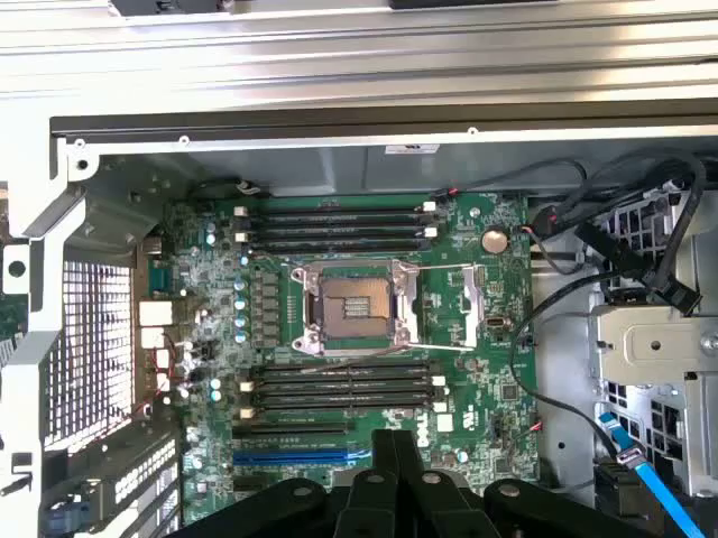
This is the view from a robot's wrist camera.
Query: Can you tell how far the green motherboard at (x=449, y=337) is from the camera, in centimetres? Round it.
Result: 36 centimetres
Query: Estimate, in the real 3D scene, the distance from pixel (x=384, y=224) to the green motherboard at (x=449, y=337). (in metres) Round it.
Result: 0.11 metres
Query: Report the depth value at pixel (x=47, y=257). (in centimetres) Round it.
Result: 22 centimetres
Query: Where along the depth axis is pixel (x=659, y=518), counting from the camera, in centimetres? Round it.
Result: 27 centimetres
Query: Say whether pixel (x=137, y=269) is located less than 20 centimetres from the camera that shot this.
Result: no
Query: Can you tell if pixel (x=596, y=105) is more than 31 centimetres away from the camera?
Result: no
